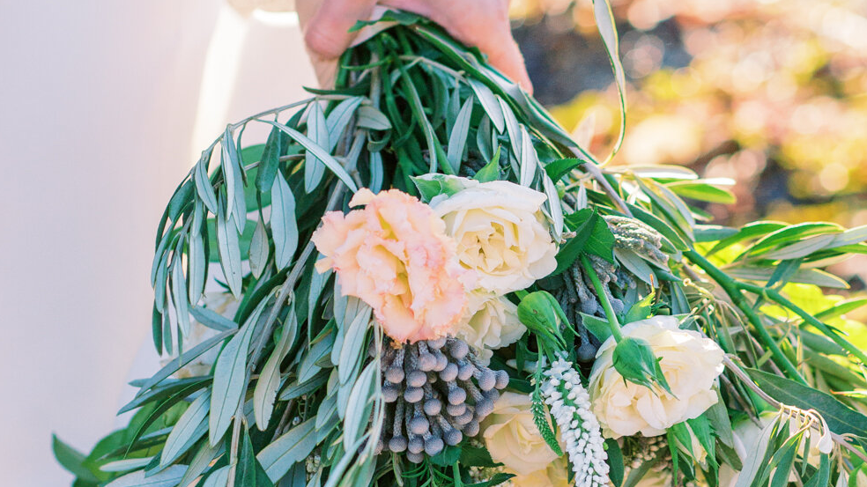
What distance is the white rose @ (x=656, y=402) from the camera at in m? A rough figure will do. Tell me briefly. Approximately 0.94 m.
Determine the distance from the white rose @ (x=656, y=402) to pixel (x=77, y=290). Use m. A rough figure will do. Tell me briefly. Around 0.39 m, point to point.
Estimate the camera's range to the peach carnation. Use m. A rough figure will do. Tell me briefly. Roughly 0.94 m from the viewpoint.
